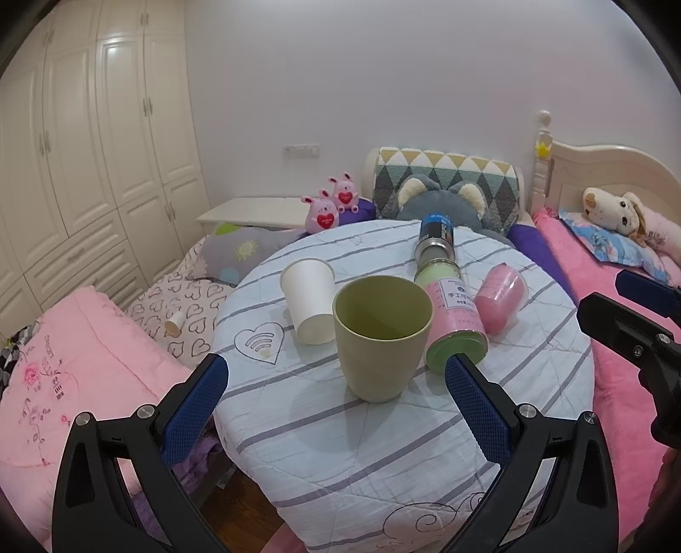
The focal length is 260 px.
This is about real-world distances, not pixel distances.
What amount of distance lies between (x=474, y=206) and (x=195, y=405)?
3.507ft

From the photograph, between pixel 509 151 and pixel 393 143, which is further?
pixel 393 143

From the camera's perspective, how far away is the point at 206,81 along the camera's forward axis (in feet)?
4.266

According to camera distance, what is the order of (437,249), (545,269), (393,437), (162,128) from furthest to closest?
(162,128) → (545,269) → (437,249) → (393,437)

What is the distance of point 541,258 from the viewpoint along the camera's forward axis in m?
0.667

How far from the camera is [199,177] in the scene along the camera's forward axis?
178.0 centimetres

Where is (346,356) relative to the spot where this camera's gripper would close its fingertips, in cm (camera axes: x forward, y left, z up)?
(6.9, -0.9, -2.5)

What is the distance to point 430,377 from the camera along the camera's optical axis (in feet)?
0.809

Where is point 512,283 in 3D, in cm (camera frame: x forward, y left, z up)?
(26.9, -21.8, -0.5)

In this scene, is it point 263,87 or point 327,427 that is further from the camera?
point 263,87

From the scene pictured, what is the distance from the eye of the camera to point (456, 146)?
1.054 m

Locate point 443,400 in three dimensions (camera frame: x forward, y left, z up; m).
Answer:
(0.222, -0.106, -0.119)

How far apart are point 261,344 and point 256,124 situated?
5.171 ft

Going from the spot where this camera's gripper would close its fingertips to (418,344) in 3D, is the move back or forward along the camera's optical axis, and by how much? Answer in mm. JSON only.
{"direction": "forward", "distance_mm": 49}

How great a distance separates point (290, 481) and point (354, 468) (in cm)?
5.6

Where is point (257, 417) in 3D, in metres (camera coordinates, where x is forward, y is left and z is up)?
(0.220, 0.074, -0.133)

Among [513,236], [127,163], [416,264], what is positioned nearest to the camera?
[416,264]

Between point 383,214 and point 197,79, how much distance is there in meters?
1.710

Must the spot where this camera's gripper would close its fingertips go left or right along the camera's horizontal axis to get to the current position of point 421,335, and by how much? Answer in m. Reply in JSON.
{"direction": "right", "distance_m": 0.061}

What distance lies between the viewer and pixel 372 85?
1.034 metres

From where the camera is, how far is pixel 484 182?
934mm

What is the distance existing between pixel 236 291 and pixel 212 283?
91.5 cm

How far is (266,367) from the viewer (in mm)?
273

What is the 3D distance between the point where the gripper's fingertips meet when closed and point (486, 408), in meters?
0.080

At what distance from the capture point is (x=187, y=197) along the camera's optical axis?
5.652 feet

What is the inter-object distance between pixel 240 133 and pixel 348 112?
769mm

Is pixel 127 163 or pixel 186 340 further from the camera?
pixel 127 163
